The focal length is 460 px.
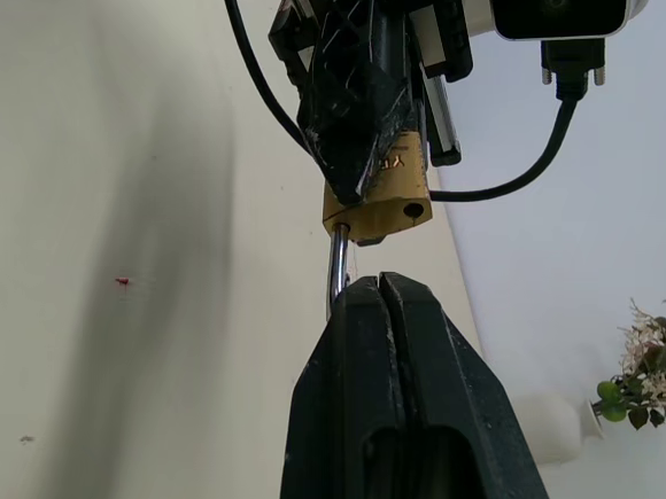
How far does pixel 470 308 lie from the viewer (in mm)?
733

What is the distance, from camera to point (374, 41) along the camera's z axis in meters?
0.11

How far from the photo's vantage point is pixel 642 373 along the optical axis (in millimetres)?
528

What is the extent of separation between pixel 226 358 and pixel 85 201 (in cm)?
10.7

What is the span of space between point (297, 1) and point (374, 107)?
6.5 centimetres

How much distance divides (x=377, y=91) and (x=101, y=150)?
18.1cm

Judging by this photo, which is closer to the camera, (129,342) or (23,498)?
(23,498)

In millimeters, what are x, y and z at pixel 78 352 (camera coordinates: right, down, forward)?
(-102, 42, 181)

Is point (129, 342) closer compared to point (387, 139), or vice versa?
point (387, 139)

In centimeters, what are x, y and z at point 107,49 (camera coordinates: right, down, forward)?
(-13.3, -11.8, 26.4)

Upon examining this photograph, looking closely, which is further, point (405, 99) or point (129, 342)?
point (129, 342)

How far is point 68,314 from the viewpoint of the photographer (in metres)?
0.18

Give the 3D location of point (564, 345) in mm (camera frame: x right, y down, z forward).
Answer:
(322, 134, 627)

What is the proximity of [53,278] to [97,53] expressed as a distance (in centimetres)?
14.5

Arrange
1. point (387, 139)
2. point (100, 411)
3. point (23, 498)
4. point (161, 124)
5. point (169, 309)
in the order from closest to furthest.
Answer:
point (387, 139)
point (23, 498)
point (100, 411)
point (169, 309)
point (161, 124)

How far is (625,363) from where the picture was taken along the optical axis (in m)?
0.55

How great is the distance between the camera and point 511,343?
0.68 m

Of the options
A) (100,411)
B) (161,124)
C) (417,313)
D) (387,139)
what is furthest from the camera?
(161,124)

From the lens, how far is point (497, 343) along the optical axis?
0.69 m

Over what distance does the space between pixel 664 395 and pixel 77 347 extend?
58.5 cm

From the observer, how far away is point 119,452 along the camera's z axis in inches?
7.06

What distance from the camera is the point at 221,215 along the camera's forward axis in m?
0.29

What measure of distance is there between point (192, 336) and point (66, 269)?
2.73 inches
